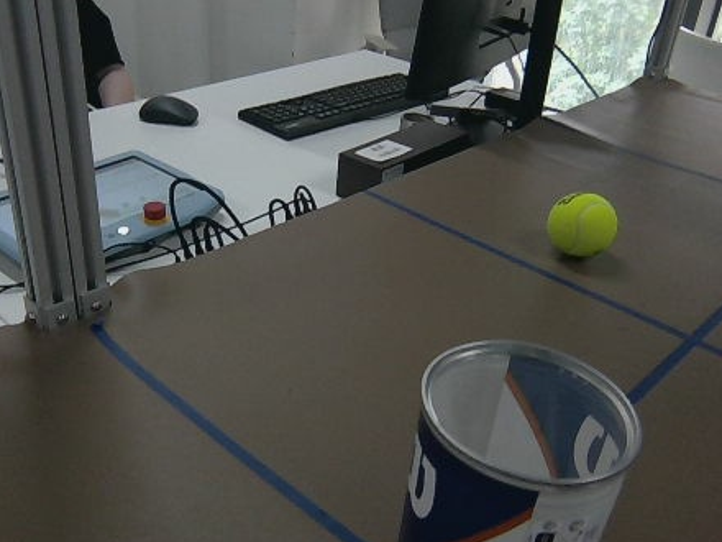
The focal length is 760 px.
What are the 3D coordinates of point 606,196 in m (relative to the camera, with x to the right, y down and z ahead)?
(0.353, -0.108, 1.136)

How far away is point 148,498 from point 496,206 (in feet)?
2.25

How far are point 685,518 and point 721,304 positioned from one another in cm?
35.8

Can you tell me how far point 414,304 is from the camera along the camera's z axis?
80.7 cm

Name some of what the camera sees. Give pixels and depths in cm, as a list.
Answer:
- aluminium post [41, 107]: 55.1 cm

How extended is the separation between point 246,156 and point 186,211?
0.31 m

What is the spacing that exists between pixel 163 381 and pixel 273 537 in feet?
0.65

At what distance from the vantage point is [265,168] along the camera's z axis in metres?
1.30

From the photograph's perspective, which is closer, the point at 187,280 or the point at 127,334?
the point at 127,334

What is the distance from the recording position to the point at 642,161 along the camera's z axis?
1292 millimetres

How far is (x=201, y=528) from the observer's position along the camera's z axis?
51.7 centimetres

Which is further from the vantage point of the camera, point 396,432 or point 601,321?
point 601,321

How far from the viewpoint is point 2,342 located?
0.68 meters

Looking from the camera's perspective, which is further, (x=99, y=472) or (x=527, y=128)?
(x=527, y=128)

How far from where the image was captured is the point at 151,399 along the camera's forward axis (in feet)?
2.07

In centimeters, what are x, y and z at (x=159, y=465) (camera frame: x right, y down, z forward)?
(-15.3, 14.9, 56.9)

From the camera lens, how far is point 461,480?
0.28 m

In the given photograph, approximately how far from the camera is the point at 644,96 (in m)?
1.57
